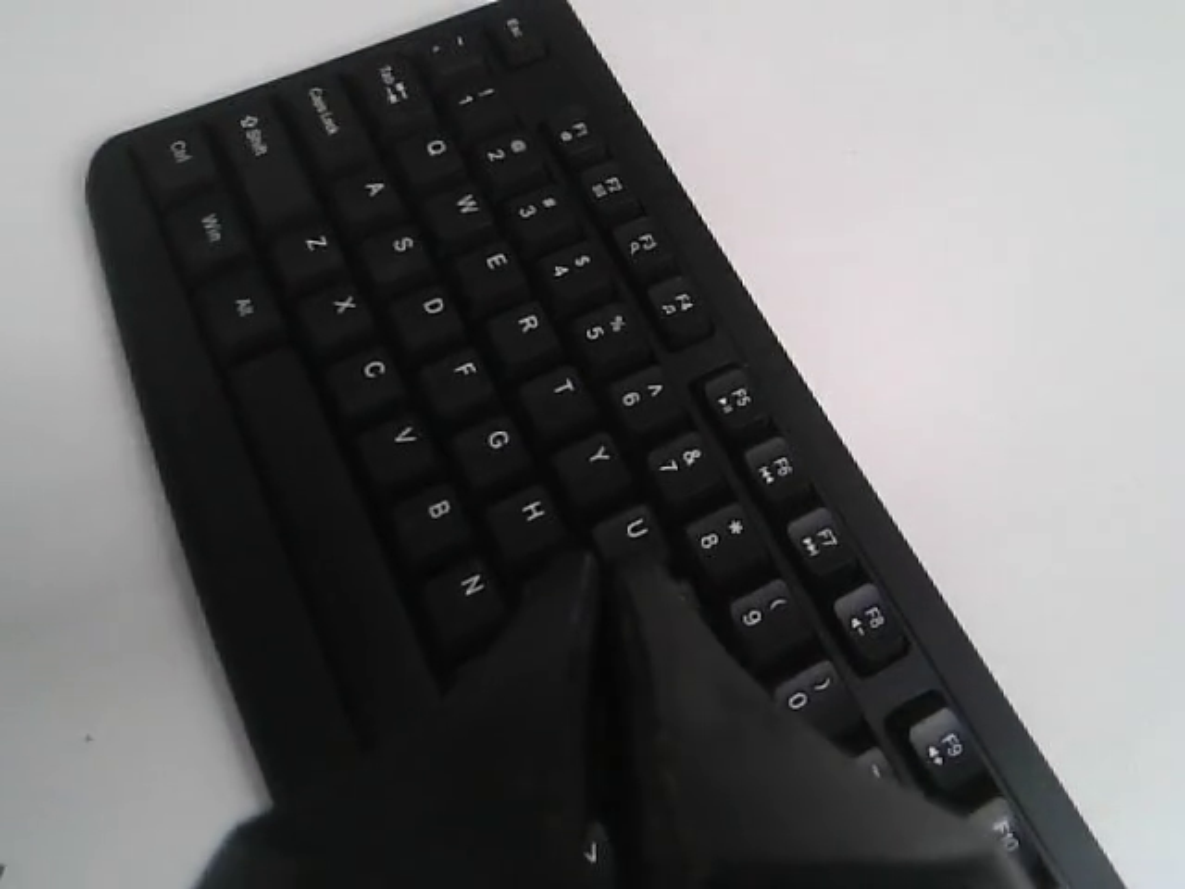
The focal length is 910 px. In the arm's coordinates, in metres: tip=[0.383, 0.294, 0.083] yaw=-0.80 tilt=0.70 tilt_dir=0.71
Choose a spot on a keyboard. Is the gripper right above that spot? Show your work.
Keyboard: pixel (447, 343)
Spot straight below the gripper: (571, 690)
Error right in the picture ≈ -0.032 m
Error up in the picture ≈ 0.079 m
Picture right, in the arm's axes = (cos(yaw), sin(yaw)) = (cos(-0.80), sin(-0.80)) = (0.697, -0.717)
Picture up, in the arm's axes = (-sin(yaw), cos(yaw)) = (0.717, 0.697)
Move = error right · picture right + error up · picture up = -0.032 · (0.697, -0.717) + 0.079 · (0.717, 0.697) = (0.034, 0.078) m
Goal = tip + move = (0.383, 0.294) + (0.034, 0.078) = (0.417, 0.372) m
Length of the move = √(0.034² + 0.078²) = 0.085 m
Lined up (within 0.02 m)? 0.085 ≥ 0.02, so no
